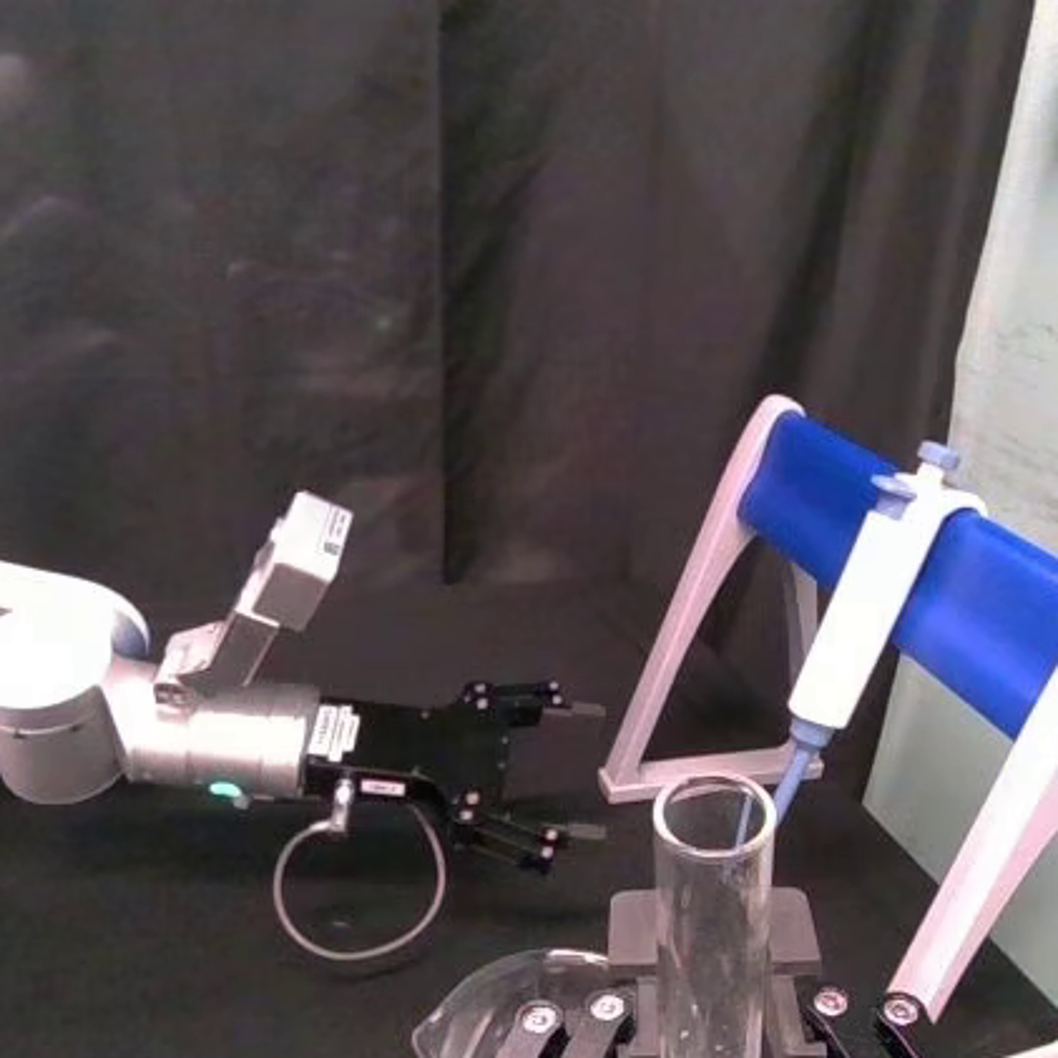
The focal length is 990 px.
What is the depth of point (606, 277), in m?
0.861
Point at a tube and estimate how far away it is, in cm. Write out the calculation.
Pixel: (712, 878)
Endpoints: (657, 948), (767, 948)
Span in the image = 767 - 657 = 110 px
Physical span: about 1.6 cm
Depth = focal length * physical span / span in the image = 990 * 1.6 / 110 = 14.4 cm
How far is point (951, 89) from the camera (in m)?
0.816
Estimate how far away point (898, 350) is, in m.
0.912
